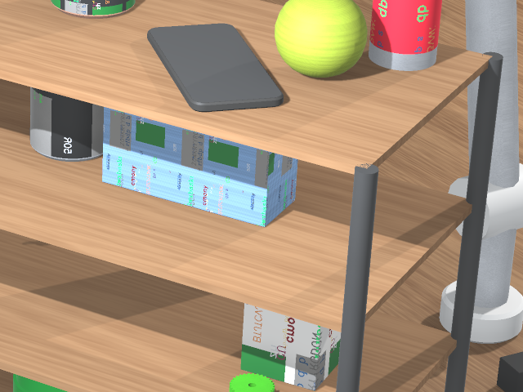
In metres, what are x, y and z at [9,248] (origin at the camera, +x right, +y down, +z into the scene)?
(-0.242, 0.051, 2.021)

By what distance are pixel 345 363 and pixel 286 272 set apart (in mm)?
107

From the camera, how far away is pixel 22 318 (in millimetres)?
1904

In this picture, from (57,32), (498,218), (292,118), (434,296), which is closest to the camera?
(292,118)

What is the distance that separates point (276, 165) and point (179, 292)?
23.5 cm

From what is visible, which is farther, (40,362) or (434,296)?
(434,296)

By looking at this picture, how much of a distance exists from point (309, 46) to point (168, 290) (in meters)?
0.365

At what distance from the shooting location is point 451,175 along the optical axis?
8.363ft

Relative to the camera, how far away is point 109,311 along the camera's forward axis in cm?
192.5

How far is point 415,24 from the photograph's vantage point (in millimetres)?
1738

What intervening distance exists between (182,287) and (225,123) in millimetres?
360

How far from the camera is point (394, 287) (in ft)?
5.629

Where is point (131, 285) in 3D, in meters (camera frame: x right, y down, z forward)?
(-0.121, 0.084, 1.970)

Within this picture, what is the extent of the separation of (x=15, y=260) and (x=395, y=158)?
0.713m

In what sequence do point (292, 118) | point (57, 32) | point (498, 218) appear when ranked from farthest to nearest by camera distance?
point (498, 218)
point (57, 32)
point (292, 118)

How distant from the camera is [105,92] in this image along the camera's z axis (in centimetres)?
168.4

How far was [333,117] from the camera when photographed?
166.6 cm

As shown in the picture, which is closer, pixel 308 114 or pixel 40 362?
pixel 308 114

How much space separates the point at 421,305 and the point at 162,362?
487 mm

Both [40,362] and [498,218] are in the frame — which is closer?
[40,362]

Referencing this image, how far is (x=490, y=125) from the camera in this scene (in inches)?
71.49

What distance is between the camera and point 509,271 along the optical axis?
2.189 m

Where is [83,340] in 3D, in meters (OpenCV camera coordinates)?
(-0.158, 0.128, 1.877)
